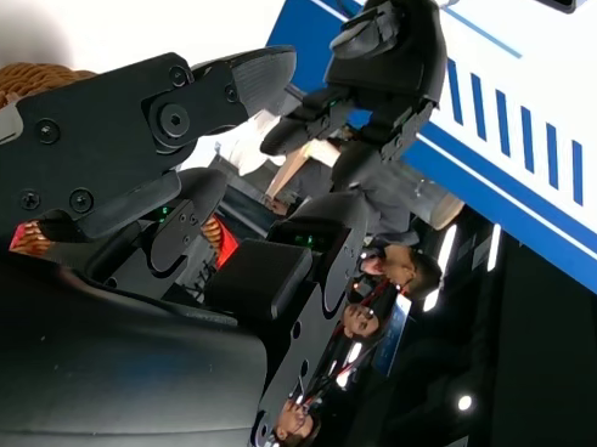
(1) depth of the spot at pixel (169, 416)
A: 10.5 cm
B: 3.1 cm
C: 4.7 cm
D: 7.0 cm
Solution: D
(2) Which is nearest the camera out of the spot at pixel (330, 23) and the spot at pixel (479, 303)?
A: the spot at pixel (330, 23)
B: the spot at pixel (479, 303)
Solution: A
(3) For the spot at pixel (559, 134) and the spot at pixel (362, 29), whose distance to the camera is larger?
A: the spot at pixel (559, 134)
B: the spot at pixel (362, 29)
Solution: A
(4) Which is the closer of the two, the spot at pixel (512, 338) or the spot at pixel (86, 57)?
A: the spot at pixel (86, 57)
B: the spot at pixel (512, 338)
Solution: A
